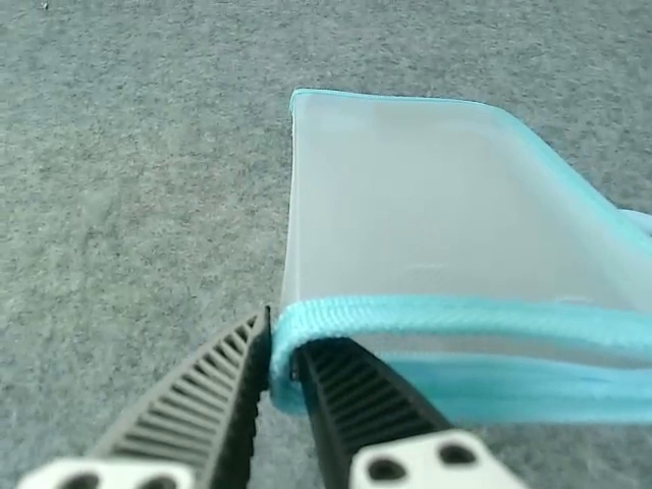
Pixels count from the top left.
The camera sees the pouch near column 438, row 234 at a depth of 0.221 m.
The point at column 172, row 123 appears at a camera distance of 0.291 m.
In this image, the depth of the point at column 478, row 51 is roughly 0.330 m.
